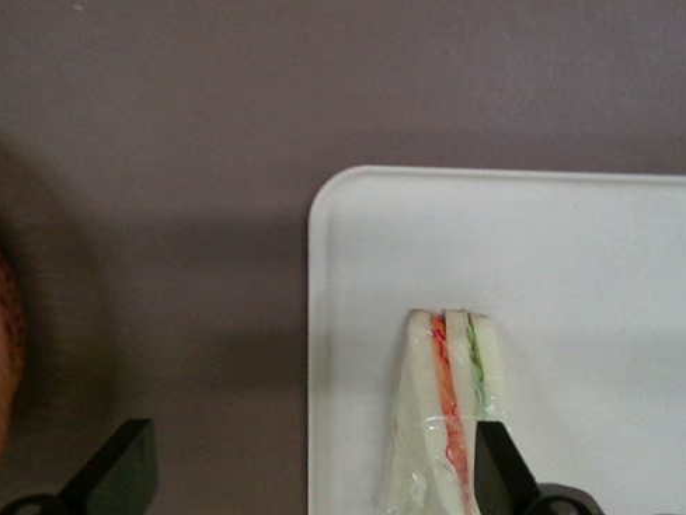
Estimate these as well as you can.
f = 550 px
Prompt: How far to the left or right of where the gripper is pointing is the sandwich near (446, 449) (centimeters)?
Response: right: 5.6cm

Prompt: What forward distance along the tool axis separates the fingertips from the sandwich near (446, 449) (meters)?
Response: 0.100m

